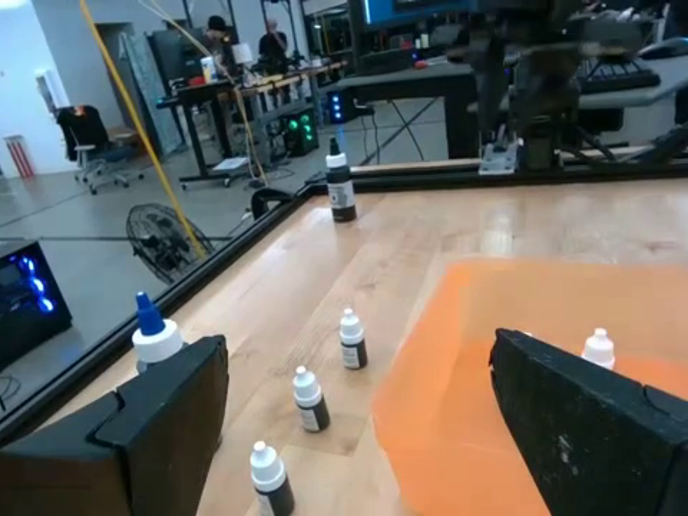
[request] Where along the depth axis is pixel (280, 55), counting from the camera, in metres?
[reply] 4.271
[request] Of pixel (648, 156) and pixel (473, 466), which lies nearer to the camera?
[reply] pixel (473, 466)
[request] I wonder if pixel (141, 37) is further away from the camera than pixel (677, 314).
[reply] Yes
[request] What's the camera's distance to pixel (645, 258), in metres?
[reply] 0.456
[request] Can you tell how far pixel (377, 214) is from the camera, in metres?
[reply] 0.685
[request] what's the real distance pixel (645, 258) to pixel (648, 156)
Report lengths in metres.
[reply] 0.267
